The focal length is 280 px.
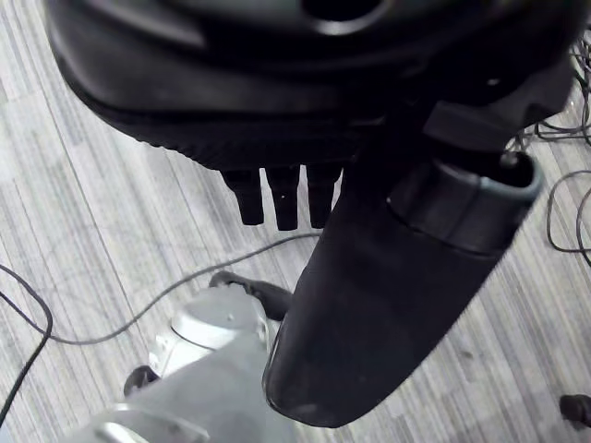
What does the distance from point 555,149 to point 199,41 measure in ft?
3.163

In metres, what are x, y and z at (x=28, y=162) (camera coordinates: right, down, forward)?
(-0.610, -0.150, 0.600)

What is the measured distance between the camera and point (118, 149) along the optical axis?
0.620m

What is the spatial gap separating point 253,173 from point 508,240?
0.097 meters

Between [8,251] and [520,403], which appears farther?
[520,403]

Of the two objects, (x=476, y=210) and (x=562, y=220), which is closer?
(x=476, y=210)

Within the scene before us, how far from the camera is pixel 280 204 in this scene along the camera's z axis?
176 mm

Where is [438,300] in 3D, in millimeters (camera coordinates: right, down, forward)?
(29, 15, 64)

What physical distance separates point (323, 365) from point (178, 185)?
63.8 cm

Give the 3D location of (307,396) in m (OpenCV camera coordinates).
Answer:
(-0.001, 0.054, 0.093)

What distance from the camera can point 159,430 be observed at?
0.637 ft

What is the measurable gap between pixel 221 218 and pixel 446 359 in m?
0.626

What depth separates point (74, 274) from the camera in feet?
1.969

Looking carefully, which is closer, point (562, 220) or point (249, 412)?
point (249, 412)

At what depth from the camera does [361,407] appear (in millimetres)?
96

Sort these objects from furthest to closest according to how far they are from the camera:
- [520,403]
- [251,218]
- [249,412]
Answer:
[520,403], [249,412], [251,218]

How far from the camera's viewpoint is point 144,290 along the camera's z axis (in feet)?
2.011

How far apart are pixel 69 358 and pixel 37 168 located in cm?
41.1

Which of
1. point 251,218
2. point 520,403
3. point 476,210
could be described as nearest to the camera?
point 476,210

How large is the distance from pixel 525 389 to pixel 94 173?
112.7 centimetres

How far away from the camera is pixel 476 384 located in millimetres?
687

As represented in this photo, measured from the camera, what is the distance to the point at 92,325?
1.967 ft

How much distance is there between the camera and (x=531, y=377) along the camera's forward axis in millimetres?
703
